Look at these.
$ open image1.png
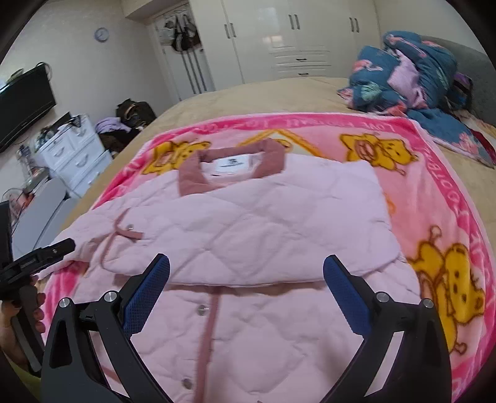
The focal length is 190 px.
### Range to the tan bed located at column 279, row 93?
96.7cm

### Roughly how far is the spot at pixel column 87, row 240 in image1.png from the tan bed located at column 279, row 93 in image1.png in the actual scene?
112.0cm

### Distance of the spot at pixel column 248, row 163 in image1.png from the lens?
40.5cm

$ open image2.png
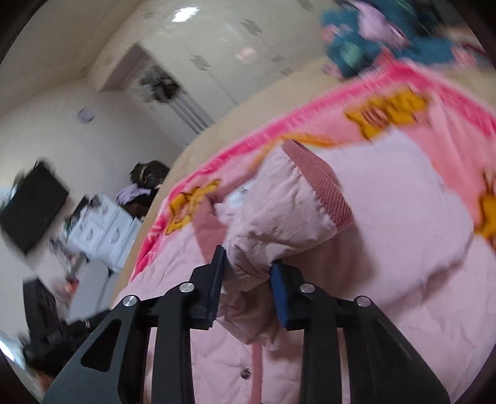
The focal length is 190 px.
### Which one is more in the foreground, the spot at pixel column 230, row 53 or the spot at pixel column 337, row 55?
The spot at pixel column 337, row 55

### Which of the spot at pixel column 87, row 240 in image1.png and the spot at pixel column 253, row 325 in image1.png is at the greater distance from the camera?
The spot at pixel column 87, row 240 in image1.png

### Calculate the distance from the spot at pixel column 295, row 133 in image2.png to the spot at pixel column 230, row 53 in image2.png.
216.5cm

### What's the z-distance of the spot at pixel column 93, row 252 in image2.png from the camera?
106.7cm

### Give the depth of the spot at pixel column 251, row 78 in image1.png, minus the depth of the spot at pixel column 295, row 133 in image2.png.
163.7cm

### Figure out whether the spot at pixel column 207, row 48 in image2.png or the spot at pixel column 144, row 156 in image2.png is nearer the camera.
The spot at pixel column 207, row 48 in image2.png

